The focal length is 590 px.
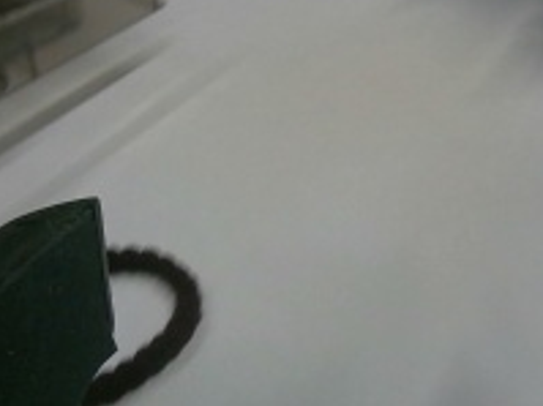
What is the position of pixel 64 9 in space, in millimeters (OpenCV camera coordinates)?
(-82, -78, 247)

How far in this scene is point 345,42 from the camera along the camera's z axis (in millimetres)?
337

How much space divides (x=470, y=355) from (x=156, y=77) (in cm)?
20.7

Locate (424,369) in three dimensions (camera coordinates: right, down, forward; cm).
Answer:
(5.0, 5.5, 19.0)

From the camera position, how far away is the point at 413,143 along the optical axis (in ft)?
0.894

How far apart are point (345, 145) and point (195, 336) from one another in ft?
0.378

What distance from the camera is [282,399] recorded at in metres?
0.185

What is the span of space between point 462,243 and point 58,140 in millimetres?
182

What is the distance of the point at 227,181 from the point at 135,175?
1.54 inches

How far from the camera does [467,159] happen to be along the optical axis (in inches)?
10.38

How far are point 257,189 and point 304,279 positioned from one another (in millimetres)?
51

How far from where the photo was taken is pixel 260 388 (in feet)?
0.616

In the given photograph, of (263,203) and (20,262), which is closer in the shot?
(20,262)

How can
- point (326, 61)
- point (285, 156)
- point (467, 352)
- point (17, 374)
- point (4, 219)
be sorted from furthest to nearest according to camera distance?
point (326, 61)
point (285, 156)
point (4, 219)
point (467, 352)
point (17, 374)

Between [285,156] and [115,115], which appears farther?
[115,115]

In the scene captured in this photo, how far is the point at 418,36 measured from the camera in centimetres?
34.2

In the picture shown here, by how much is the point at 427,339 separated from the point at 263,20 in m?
0.229

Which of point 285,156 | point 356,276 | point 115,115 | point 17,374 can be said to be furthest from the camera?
point 115,115

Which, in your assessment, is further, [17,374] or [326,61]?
[326,61]

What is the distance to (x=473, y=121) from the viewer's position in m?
0.283

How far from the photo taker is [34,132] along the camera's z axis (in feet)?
0.923

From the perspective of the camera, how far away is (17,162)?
10.52 inches

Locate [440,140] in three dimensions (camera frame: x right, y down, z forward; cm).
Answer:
(8.0, -3.0, 27.3)
